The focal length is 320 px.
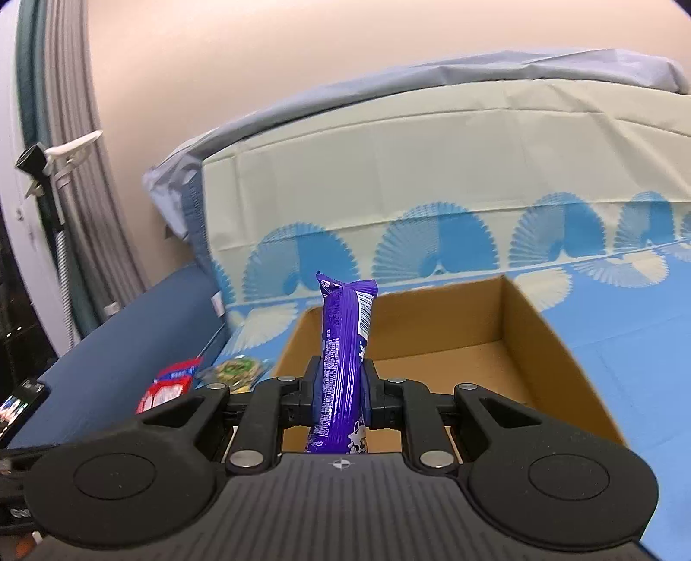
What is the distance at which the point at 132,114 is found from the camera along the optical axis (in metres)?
0.800

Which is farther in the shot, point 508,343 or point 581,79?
point 581,79

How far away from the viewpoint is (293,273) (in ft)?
2.340

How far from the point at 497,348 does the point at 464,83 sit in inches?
22.30

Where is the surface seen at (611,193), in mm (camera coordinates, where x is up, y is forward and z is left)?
(225, 540, -633)

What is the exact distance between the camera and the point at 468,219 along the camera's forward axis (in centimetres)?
62.8

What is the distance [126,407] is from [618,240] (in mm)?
1047

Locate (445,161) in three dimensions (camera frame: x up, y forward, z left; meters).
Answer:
(0.266, 0.610, -0.213)

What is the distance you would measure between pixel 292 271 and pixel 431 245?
0.308 m

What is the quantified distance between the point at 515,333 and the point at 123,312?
0.665 meters

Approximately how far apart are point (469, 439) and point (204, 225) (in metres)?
0.760

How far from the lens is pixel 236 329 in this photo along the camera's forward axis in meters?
0.728

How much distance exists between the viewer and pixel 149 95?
0.769 metres

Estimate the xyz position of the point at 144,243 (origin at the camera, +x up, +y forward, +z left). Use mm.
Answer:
(163, 990, 709)

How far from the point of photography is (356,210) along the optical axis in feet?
2.172

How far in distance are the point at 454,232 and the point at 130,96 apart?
3.623 feet

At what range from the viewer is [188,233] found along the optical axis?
2.377ft

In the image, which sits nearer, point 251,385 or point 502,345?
point 502,345

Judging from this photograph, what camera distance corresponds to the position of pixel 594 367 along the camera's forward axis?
1.103 ft

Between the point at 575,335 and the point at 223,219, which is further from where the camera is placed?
the point at 223,219

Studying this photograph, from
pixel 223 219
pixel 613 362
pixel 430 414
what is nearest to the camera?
pixel 430 414

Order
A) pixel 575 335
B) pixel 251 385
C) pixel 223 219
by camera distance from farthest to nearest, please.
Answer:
1. pixel 223 219
2. pixel 251 385
3. pixel 575 335

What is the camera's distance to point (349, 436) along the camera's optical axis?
0.353 ft
